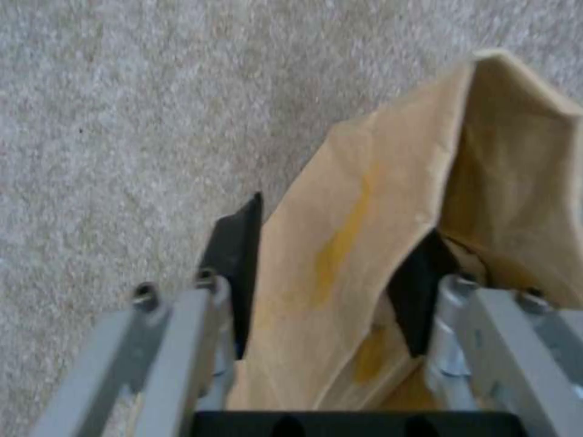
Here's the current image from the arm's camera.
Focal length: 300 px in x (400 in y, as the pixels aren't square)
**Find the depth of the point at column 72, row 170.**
6.2 in

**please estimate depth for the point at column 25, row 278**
6.4 in

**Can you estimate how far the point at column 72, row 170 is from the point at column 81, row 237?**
1.1 in

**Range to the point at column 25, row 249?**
6.4 in

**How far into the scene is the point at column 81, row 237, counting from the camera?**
6.3 in

